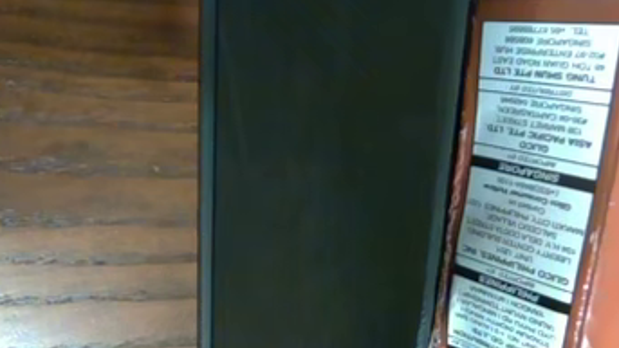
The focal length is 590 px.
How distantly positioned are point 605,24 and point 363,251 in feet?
0.15

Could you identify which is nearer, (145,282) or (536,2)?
(536,2)

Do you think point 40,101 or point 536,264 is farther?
point 40,101

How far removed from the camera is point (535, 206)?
0.266 feet

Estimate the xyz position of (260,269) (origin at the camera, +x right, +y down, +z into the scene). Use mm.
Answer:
(-11, 21, 127)

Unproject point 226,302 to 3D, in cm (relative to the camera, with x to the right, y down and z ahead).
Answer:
(-2.1, 3.2, 14.5)

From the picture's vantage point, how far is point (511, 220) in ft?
0.27

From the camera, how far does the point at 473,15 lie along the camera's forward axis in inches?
3.28

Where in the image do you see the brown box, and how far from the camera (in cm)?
(587, 224), 7.8 cm

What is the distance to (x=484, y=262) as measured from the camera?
0.284 ft

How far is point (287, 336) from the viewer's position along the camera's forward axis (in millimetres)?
118

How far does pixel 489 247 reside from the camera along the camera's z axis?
0.09m

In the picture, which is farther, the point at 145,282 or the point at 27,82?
the point at 145,282

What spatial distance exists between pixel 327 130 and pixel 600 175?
0.04 meters

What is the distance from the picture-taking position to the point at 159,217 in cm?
14.5

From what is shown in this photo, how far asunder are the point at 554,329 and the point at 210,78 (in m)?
0.09

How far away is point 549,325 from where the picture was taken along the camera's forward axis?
0.08 meters

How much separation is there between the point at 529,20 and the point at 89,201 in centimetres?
10.2
